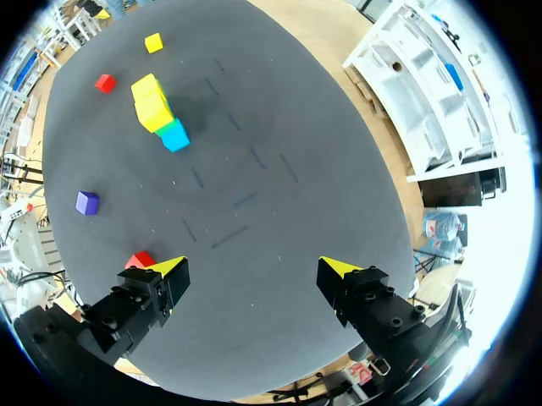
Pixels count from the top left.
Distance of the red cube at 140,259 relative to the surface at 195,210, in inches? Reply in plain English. The Euclidean distance from the surface at 195,210 to the red cube at 140,259 measures 4.1 in.
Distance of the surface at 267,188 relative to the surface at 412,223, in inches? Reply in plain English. The Euclidean distance from the surface at 412,223 to the surface at 267,188 measures 61.1 in.
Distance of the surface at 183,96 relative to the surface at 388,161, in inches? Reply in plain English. The Euclidean distance from the surface at 388,161 to the surface at 183,96 measures 54.3 in.
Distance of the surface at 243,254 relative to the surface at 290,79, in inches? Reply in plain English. The Euclidean distance from the surface at 290,79 to the surface at 243,254 measures 11.1 in.
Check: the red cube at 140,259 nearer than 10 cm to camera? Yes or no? no
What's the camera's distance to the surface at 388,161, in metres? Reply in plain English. The depth of the surface at 388,161 is 1.078 m.
